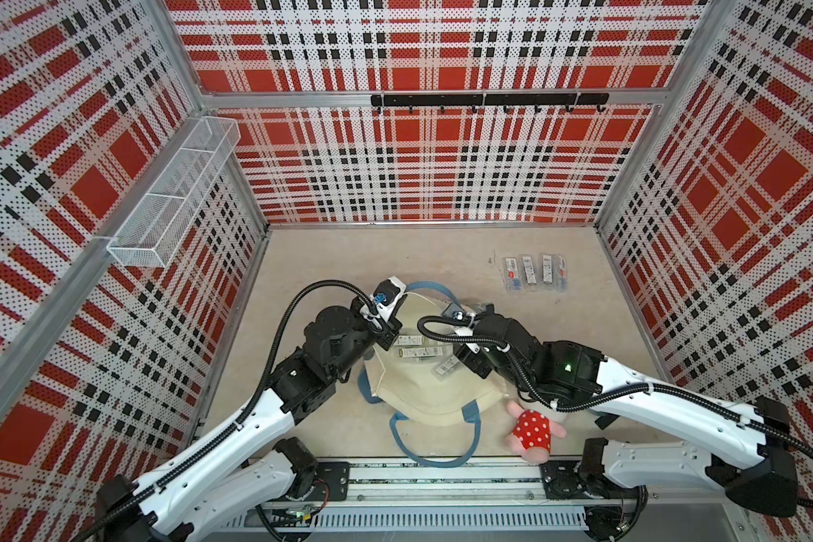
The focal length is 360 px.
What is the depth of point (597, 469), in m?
0.633
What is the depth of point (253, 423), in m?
0.479
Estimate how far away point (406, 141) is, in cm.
104.7
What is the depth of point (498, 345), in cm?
49.0
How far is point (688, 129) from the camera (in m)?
0.879
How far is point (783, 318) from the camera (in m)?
0.655
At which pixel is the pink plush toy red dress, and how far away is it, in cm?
(533, 435), 75.2 cm
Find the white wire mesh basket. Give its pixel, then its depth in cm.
(151, 236), 69.4 cm
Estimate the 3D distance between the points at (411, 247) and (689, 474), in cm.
85.8
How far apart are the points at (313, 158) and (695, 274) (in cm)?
106.4
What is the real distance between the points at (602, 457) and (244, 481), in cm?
61.0
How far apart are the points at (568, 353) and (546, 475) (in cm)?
41.2
